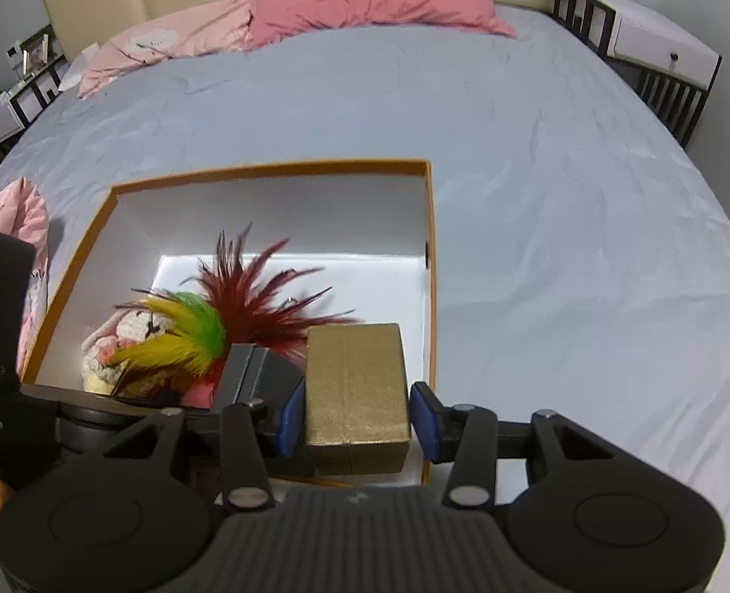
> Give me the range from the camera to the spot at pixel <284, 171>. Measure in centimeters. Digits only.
27.2
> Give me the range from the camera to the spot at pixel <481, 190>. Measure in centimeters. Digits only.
40.9
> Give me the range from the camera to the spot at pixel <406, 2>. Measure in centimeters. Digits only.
72.5
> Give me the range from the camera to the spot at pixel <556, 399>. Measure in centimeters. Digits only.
27.6
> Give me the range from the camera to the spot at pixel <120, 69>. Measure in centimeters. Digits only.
80.9
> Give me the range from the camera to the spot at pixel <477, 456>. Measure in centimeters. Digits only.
7.1
